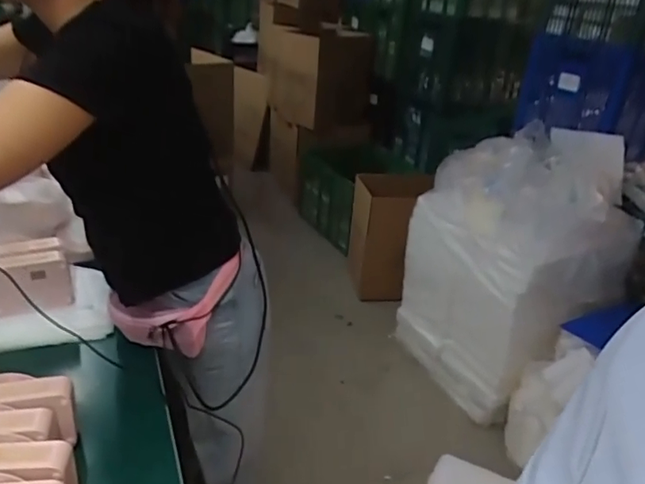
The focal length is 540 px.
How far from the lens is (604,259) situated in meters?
1.652

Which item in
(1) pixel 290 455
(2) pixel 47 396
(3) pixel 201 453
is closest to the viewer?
(2) pixel 47 396

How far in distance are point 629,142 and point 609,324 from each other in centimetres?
60.0

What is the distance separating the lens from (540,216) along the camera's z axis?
1617mm

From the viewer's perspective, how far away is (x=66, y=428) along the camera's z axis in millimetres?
718

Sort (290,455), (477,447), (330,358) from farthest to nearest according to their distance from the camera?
(330,358) > (477,447) > (290,455)

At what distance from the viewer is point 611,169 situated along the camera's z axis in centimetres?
172.4

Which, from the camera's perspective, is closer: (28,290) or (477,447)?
(28,290)

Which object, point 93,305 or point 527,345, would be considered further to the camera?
point 527,345

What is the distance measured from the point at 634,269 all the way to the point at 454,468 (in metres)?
1.053

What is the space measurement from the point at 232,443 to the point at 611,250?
1272mm

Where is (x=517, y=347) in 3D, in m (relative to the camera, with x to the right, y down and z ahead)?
(0.585, 0.315, 1.628)

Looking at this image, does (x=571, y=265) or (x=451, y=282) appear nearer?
(x=571, y=265)

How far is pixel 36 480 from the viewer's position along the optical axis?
597mm

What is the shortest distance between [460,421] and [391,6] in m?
1.885

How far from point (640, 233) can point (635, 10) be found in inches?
26.15

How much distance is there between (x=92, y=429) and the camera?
3.086ft

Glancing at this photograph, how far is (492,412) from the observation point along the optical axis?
1775mm

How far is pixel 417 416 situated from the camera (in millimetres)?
1752

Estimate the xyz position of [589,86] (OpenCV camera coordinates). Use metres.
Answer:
(0.869, -0.507, 1.767)

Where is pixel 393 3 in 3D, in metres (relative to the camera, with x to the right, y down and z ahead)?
(0.334, -1.113, 2.538)

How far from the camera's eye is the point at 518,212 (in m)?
1.651

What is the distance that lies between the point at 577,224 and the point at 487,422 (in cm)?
70.0
